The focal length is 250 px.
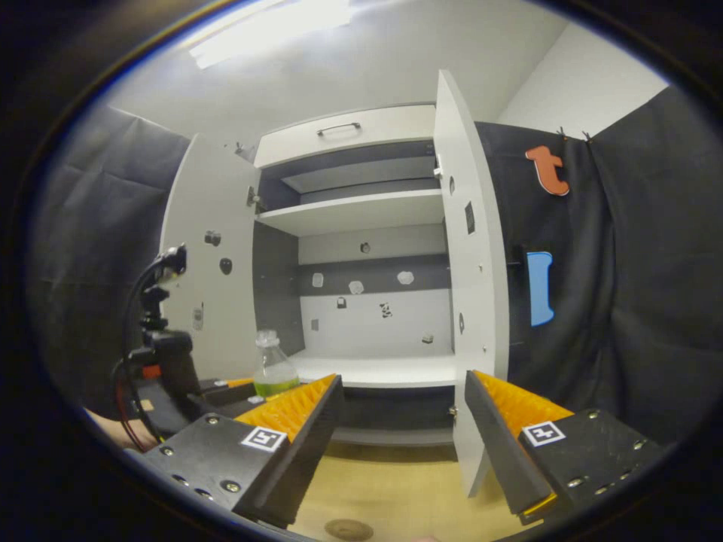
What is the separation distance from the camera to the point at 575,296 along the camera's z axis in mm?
647

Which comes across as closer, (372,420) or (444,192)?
(444,192)

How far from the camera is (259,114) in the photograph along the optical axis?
149.2 cm

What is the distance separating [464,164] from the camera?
0.253 meters

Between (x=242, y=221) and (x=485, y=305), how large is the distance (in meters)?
0.538

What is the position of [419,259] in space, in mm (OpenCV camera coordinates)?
(175, -41, 719)

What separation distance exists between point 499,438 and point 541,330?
882mm

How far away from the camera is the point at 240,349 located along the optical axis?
465 mm

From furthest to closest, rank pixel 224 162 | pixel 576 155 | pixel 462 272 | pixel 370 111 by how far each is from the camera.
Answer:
pixel 576 155, pixel 370 111, pixel 224 162, pixel 462 272

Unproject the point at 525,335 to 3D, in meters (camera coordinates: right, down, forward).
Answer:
(0.588, 0.269, 0.701)

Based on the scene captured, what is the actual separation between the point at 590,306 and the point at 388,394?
0.889 m

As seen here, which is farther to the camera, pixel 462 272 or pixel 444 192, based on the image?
pixel 444 192

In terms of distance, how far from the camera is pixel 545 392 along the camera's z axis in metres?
0.649

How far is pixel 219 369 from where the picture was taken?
38.4 cm

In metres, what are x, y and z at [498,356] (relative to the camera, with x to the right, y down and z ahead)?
(0.128, 0.093, 0.189)

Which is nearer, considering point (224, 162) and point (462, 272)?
point (462, 272)

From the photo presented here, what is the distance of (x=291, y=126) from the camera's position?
0.577m

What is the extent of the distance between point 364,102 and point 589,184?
181.6 cm

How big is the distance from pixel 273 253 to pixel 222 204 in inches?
9.82

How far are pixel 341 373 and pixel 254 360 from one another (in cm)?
22.1

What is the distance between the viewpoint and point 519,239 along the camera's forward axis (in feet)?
2.375

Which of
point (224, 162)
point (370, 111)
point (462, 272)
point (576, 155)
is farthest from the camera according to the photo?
point (576, 155)

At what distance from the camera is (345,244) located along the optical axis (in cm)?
77.8
